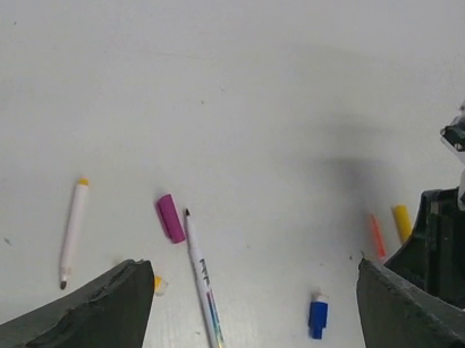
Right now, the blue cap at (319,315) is 11 in from the gripper tips.
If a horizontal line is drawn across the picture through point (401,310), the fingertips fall above it.
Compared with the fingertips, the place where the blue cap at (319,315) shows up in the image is lower.
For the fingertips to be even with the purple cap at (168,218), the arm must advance 6 in.
